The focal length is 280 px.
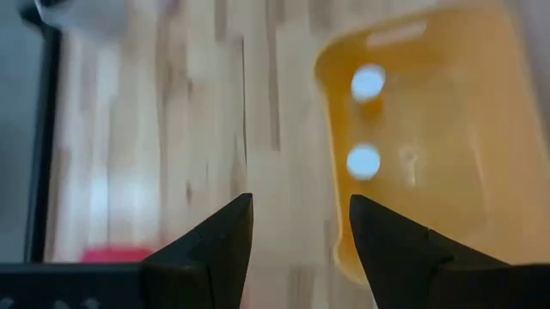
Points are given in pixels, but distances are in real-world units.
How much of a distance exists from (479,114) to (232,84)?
10.47 inches

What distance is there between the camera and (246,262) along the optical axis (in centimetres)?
9.3

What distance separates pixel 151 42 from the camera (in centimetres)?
41.2

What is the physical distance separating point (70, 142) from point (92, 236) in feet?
0.528

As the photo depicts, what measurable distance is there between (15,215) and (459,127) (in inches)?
27.24

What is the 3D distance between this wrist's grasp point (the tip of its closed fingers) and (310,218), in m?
0.196

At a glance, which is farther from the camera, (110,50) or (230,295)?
(110,50)

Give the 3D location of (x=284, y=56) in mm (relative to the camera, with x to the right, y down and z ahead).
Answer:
(9, -121, 332)

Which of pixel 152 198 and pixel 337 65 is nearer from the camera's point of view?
pixel 337 65

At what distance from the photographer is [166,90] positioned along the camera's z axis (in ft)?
1.280

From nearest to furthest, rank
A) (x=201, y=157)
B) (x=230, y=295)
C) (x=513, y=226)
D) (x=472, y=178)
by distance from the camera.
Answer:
(x=230, y=295) → (x=513, y=226) → (x=472, y=178) → (x=201, y=157)

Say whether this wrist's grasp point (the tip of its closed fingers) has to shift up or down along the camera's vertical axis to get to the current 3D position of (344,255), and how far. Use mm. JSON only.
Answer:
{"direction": "down", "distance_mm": 57}

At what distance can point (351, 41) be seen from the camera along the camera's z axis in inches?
9.18

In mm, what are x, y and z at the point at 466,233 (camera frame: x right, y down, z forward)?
(166, 68, 243)

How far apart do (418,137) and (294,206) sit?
0.144 metres

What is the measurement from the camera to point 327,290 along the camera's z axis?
11.14 inches

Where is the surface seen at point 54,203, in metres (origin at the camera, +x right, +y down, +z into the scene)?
(-0.357, 0.075, 0.441)

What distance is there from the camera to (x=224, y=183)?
1.114 ft

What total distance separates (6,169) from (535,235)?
2.493 ft

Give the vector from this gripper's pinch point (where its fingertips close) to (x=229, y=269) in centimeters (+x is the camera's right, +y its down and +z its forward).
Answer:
(-2.3, 1.1, -3.7)

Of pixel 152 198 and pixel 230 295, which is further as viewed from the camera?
pixel 152 198

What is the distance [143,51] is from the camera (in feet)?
1.362

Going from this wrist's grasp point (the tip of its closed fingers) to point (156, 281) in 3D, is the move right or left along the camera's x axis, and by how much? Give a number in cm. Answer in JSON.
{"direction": "left", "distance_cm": 2.7}

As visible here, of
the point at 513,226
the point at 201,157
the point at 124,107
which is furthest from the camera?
the point at 124,107

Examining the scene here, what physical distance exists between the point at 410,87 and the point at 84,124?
18.53 inches

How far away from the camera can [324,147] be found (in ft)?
0.992

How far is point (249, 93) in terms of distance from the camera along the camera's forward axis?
34.3cm
